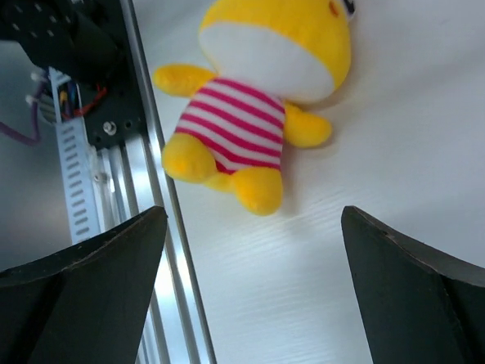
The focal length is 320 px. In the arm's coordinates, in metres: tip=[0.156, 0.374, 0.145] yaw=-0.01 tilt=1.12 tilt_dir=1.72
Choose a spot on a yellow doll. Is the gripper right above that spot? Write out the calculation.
Yellow doll: pixel (262, 78)
Spot straight below the gripper: (301, 227)
Error right in the image ≈ -0.014 m
Error up in the image ≈ 0.101 m
Image right, in the arm's axes = (cos(yaw), sin(yaw)) = (cos(-0.01), sin(-0.01)) = (1.000, -0.010)
Image up, in the arm's axes = (-sin(yaw), cos(yaw)) = (0.010, 1.000)
Move = error right × image right + error up × image up = -0.014 × (1.000, -0.010) + 0.101 × (0.010, 1.000) = (-0.013, 0.101) m
Goal = tip + move = (0.156, 0.374) + (-0.013, 0.101) = (0.143, 0.475) m
Distance to move = √((-0.013)² + 0.101²) = 0.102 m
Lined up (within 0.02 m)? 0.102 ≥ 0.02, so no
